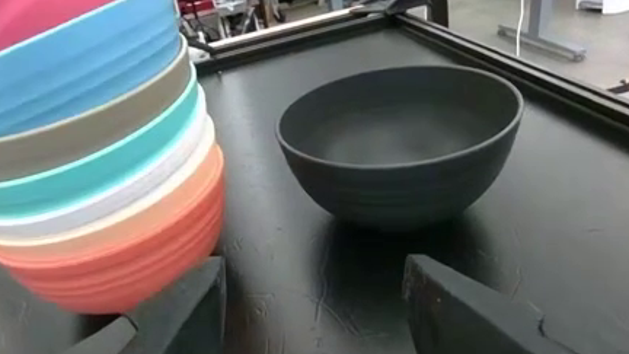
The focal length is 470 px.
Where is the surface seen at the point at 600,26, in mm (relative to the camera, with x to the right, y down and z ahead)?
(1619, -852, 2899)

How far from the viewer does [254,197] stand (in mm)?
374

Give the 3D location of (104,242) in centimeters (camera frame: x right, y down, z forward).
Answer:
(-9.9, 3.1, 21.4)

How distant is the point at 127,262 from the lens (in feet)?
0.73

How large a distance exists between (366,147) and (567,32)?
302.0cm

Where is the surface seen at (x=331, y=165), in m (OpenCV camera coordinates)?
(0.008, -0.006, 0.255)

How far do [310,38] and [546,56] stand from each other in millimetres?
2340

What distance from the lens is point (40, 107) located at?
6.95 inches

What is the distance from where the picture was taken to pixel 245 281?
29.2 centimetres

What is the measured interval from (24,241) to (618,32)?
127.79 inches

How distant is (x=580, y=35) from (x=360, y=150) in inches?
116.74

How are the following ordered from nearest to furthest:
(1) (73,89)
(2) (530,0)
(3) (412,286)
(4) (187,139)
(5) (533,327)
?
(5) (533,327), (3) (412,286), (1) (73,89), (4) (187,139), (2) (530,0)

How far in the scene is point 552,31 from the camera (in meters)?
2.95

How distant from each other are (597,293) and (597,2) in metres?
3.42

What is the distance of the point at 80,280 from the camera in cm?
21.9

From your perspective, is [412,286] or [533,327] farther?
[412,286]

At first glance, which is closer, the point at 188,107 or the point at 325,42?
the point at 188,107

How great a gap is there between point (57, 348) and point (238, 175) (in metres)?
0.20

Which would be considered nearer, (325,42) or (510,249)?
(510,249)

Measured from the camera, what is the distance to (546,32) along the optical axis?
2.85 meters

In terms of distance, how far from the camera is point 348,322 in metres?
0.26

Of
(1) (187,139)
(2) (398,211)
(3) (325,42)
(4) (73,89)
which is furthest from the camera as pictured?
(3) (325,42)

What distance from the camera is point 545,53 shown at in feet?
8.77
